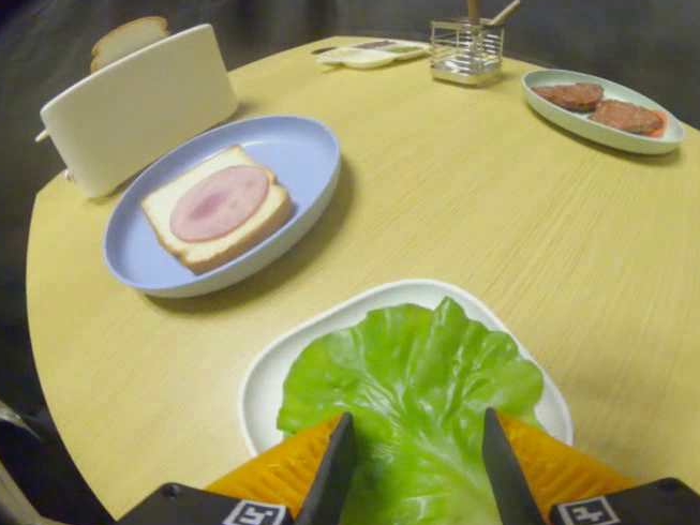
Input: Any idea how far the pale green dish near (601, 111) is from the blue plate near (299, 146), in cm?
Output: 32.4
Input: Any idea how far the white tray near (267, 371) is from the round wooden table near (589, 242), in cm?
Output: 23.1
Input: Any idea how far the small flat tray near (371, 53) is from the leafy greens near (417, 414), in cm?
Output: 61.3
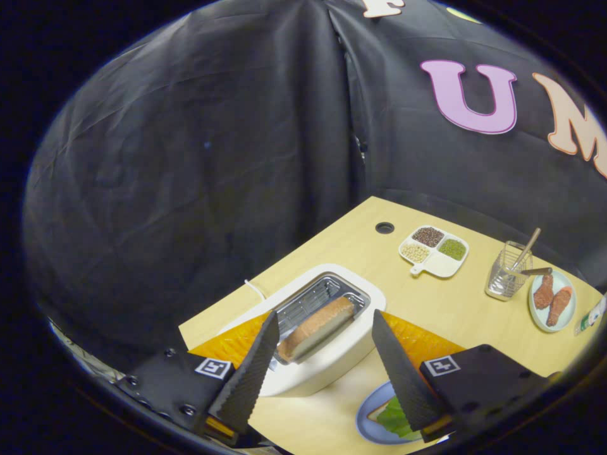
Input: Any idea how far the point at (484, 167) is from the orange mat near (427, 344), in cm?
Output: 68.6
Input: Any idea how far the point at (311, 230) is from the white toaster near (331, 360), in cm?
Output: 65.2
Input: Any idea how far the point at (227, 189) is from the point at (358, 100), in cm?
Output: 61.7
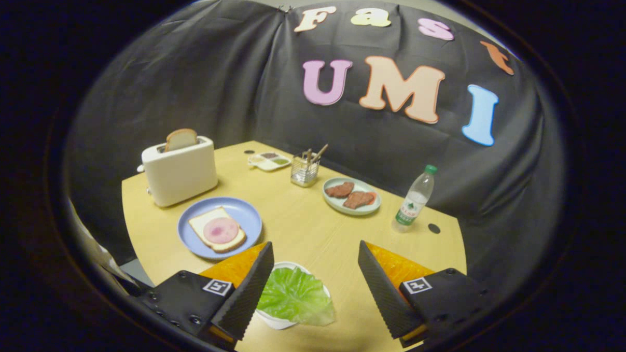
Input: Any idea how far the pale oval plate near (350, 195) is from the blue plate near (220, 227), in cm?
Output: 40.5
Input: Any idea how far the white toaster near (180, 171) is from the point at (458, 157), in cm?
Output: 96.5
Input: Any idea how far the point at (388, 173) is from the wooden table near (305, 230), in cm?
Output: 52.2
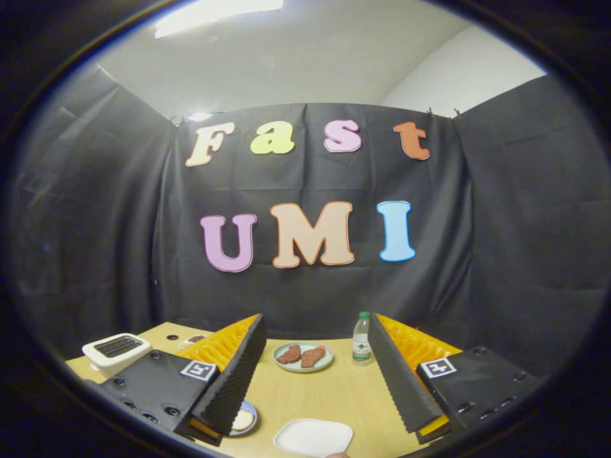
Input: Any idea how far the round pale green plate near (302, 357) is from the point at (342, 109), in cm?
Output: 137.0
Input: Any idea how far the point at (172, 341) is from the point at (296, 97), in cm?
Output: 252.2
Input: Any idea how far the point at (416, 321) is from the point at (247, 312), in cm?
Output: 81.1
